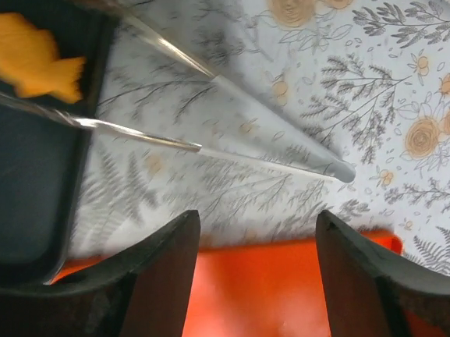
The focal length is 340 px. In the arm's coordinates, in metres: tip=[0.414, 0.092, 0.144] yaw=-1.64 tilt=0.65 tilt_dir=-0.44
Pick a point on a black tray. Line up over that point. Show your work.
Black tray: at (5, 157)
Where the gripper would land: (214, 154)
Offset right in the image ≈ -0.146 m
Offset up in the image ≈ 0.008 m
Image right, in the arm's axes = (cos(yaw), sin(yaw)) = (cos(-1.64), sin(-1.64)) = (-0.069, -0.998)
Image up, in the arm's axes = (-sin(yaw), cos(yaw)) = (0.998, -0.069)
Move = offset right · image right + offset up · image up = -0.146 · (-0.069, -0.998) + 0.008 · (0.998, -0.069) = (0.018, 0.145) m
New position = tip + move = (0.414, 0.092) + (0.018, 0.145) = (0.432, 0.237) m
Distance to move = √(0.018² + 0.145²) = 0.146 m
Lined up before moving (within 0.02 m)? 0.146 ≥ 0.02, so no
